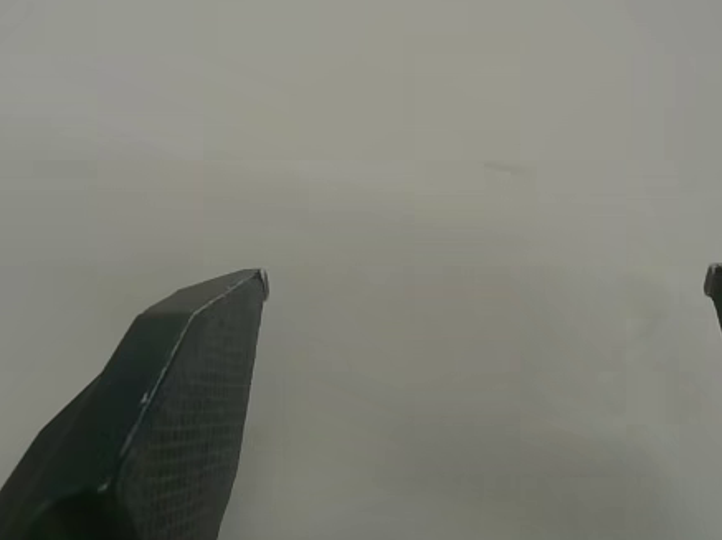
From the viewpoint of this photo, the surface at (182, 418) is 7cm away.
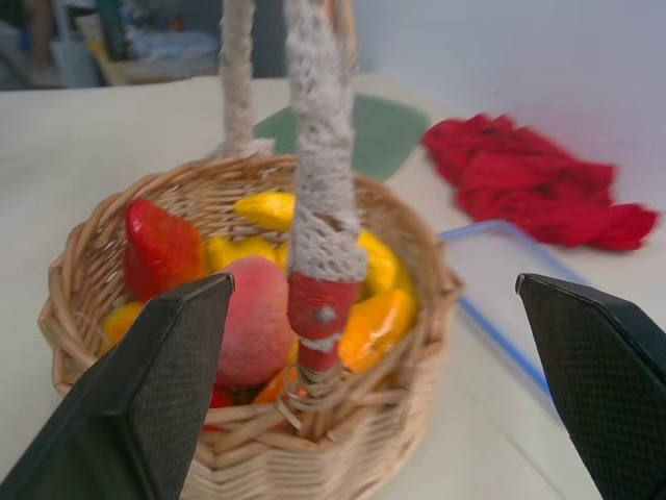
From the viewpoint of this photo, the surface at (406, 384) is 15cm away.
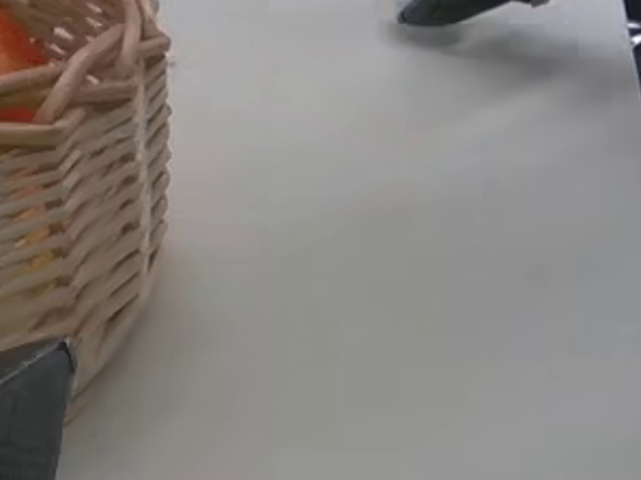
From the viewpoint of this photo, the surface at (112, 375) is 25cm away.
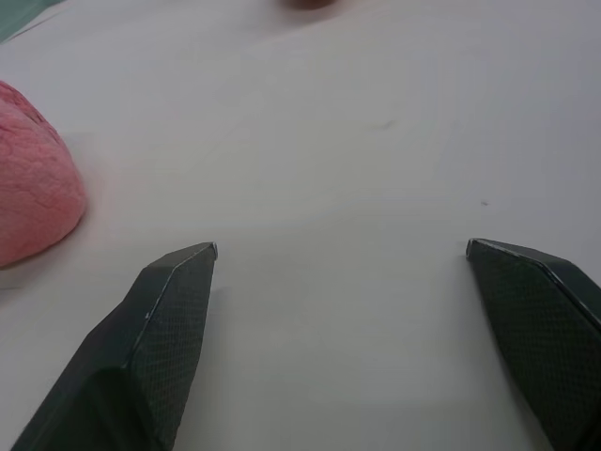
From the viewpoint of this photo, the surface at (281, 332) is 10cm away.
